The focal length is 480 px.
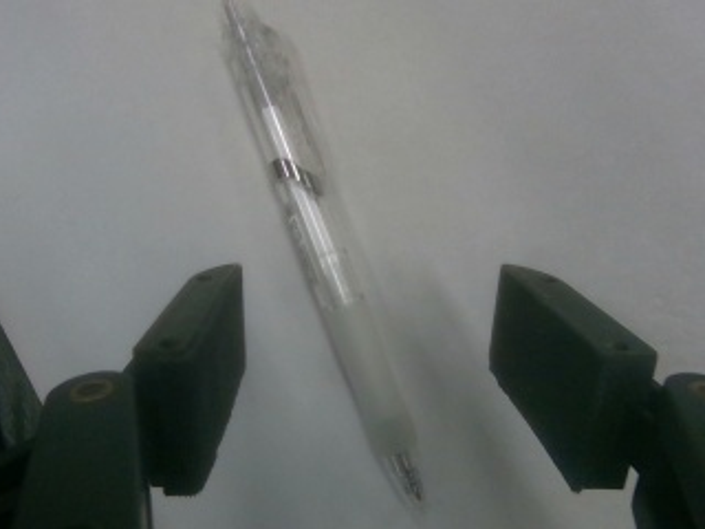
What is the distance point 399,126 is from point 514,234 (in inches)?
1.74

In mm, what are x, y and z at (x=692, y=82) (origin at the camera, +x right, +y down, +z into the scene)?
(94, -50, 137)

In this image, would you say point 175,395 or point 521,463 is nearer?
point 175,395

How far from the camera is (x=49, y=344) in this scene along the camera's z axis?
0.441 feet

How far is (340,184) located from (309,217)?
1.5 cm

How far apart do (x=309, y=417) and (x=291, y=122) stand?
0.08 meters

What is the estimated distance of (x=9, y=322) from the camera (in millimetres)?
135

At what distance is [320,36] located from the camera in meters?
0.14

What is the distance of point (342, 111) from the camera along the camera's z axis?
5.49 inches

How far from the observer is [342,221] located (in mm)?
136

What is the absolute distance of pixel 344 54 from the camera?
0.464ft

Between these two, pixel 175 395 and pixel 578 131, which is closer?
pixel 175 395

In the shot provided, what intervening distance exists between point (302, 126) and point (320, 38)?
28mm

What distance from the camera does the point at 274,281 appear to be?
0.441 ft

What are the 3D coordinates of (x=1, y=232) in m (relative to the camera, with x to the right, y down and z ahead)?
(-0.107, -0.010, 0.139)

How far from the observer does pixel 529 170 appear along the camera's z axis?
135 millimetres

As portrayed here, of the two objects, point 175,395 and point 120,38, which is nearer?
point 175,395

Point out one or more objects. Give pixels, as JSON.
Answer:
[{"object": "clear pen", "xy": [322, 236]}]
